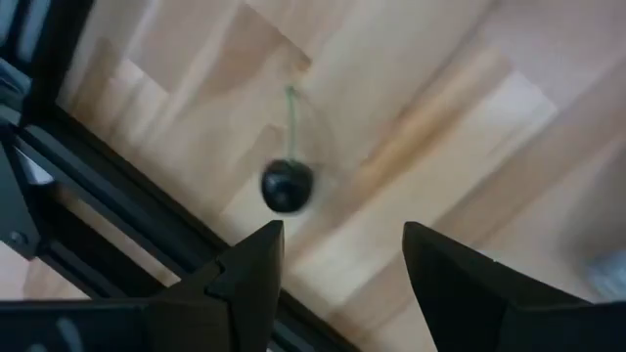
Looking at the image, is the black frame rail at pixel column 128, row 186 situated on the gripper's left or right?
left
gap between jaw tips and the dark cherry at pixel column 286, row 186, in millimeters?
44 millimeters
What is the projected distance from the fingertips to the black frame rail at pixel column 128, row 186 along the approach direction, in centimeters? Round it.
5 centimeters
